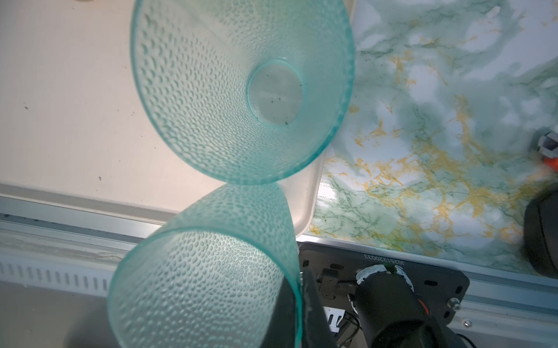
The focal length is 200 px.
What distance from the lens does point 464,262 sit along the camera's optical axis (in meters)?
0.225

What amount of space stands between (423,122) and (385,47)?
0.074 m

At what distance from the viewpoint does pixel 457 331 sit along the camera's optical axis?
24.8cm

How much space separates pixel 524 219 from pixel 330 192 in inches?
8.25

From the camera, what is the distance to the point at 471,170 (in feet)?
0.648

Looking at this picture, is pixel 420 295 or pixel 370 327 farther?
pixel 420 295

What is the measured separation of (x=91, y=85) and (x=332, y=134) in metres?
0.231

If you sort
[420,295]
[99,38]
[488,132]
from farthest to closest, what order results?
[420,295]
[488,132]
[99,38]

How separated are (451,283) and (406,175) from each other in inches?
5.31

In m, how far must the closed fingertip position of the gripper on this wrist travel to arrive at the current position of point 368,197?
0.138

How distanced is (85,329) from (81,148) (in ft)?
0.756

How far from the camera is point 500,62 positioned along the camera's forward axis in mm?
173

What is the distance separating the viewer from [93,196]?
204 millimetres

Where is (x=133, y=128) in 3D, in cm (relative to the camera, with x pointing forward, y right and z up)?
(18.6, -15.4, 3.7)

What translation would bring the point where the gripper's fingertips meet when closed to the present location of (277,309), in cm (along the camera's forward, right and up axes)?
(-2.7, -0.5, 0.5)

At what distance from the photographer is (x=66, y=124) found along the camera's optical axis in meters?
0.186

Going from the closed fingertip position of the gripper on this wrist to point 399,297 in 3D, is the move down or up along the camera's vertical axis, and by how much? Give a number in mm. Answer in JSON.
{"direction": "down", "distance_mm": 69}

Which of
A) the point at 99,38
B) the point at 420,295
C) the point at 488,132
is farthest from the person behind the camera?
the point at 420,295

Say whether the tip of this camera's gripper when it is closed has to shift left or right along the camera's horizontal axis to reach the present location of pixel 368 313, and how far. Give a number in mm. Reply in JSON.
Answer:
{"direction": "right", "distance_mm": 69}

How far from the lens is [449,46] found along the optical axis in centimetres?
17.0

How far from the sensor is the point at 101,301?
24.2 centimetres

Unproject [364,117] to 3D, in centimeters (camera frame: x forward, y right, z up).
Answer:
(18.5, 6.6, 4.6)

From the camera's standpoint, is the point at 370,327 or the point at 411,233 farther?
the point at 411,233

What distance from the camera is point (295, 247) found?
96 millimetres

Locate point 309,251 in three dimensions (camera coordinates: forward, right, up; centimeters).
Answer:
(21.4, 1.6, -8.5)

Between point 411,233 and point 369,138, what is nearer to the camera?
point 369,138

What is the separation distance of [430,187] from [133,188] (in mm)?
307
